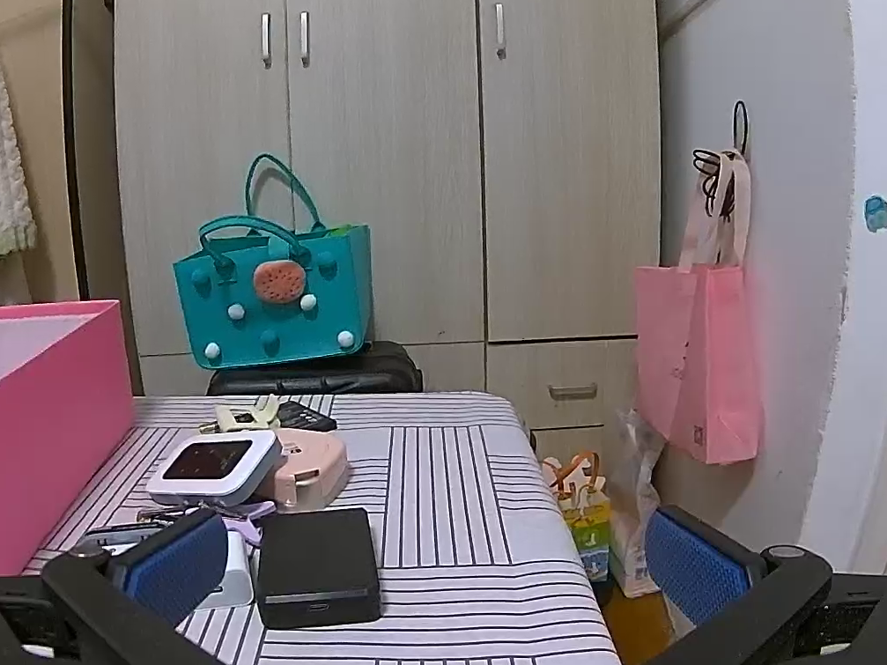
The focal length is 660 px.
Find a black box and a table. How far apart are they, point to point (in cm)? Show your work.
Black box: pixel (318, 567), depth ≈ 32.0 cm
Table: pixel (470, 461), depth ≈ 47.7 cm
Offset in the image plane ≈ 9.2 cm
Depth offset = 47.7 - 32.0 = 15.7 cm
Distance = √(offset in the image plane² + depth offset²) = √(9.2² + 15.7²) = 18.2 cm
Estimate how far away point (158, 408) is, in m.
0.578
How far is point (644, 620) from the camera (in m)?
1.180
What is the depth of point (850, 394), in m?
0.623
